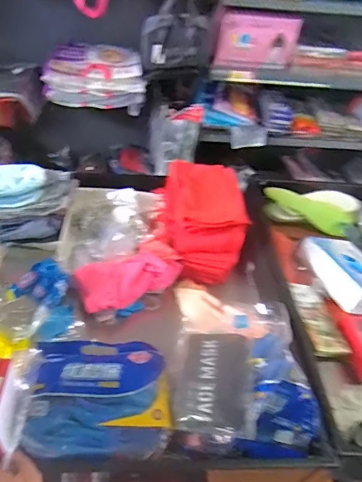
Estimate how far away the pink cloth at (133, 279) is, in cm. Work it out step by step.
Edge pixels: (78, 292), (181, 269)
Real size ~ 24.7 cm
Size in pixels = sqrt((181 - 78)**2 + (292 - 269)**2) = 106 px
Focal length ~ 390 px
Depth = focal length * real size / size in pixels = 390 * 24.7 / 106 = 90.9 cm
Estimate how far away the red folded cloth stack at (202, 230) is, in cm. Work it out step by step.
Edge pixels: (202, 164), (202, 284)
Real size ~ 31.4 cm
Size in pixels = 284 - 164 = 120 px
Depth = focal length * real size / size in pixels = 390 * 31.4 / 120 = 102.0 cm
